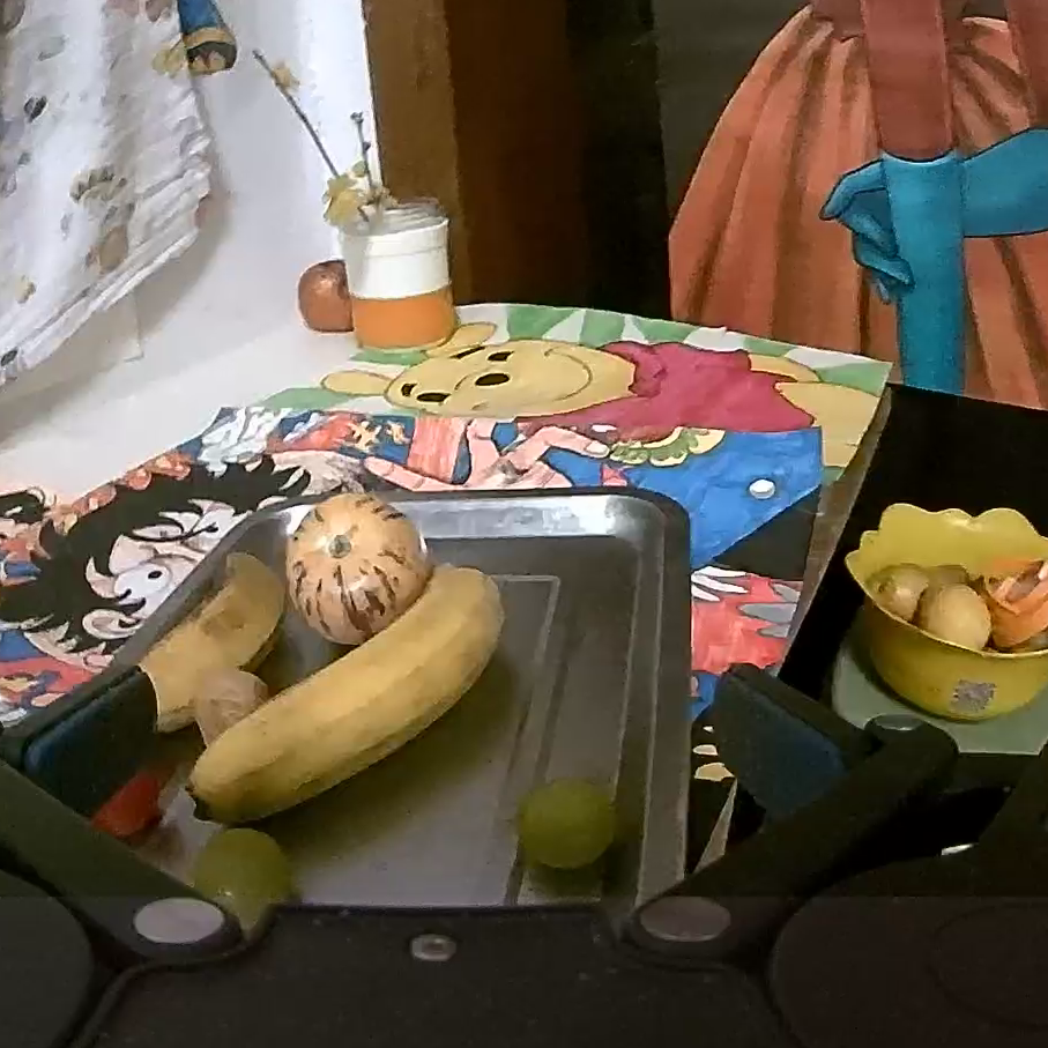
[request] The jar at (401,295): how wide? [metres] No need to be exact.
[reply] My estimate is 0.08 m.
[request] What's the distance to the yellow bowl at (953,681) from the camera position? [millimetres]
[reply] I'd estimate 520 mm.
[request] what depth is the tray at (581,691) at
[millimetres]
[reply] Looks like 273 mm.
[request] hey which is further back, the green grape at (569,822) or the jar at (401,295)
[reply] That's the jar.
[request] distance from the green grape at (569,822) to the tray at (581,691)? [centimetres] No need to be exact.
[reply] Around 8 cm, point to point.
